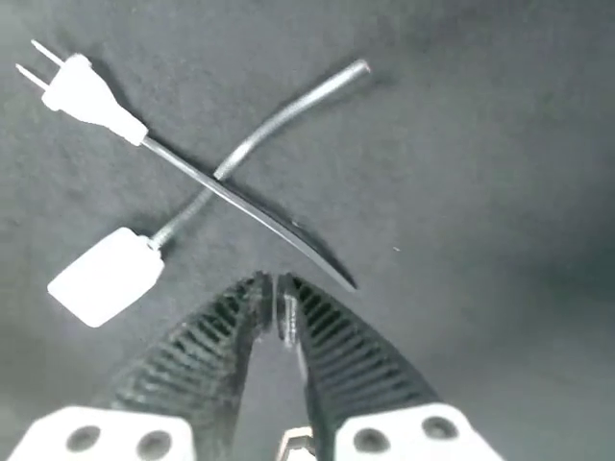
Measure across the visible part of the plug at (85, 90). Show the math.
Actual size: about 2.3 cm
Edges: (74, 117), (94, 70)
Size in the image = sqrt((94 - 74)^2 + (117 - 70)^2) = 51 px
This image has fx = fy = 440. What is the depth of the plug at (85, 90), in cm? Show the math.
Depth = focal length * actual size / size in the image = 440 * 2.3 / 51 = 19.8 cm
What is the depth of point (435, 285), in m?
0.224
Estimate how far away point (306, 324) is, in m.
0.108
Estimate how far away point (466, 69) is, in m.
0.179
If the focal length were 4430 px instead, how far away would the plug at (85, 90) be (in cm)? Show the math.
Depth = focal length * actual size / size in the image = 4430 * 2.3 / 51 = 199.8 cm
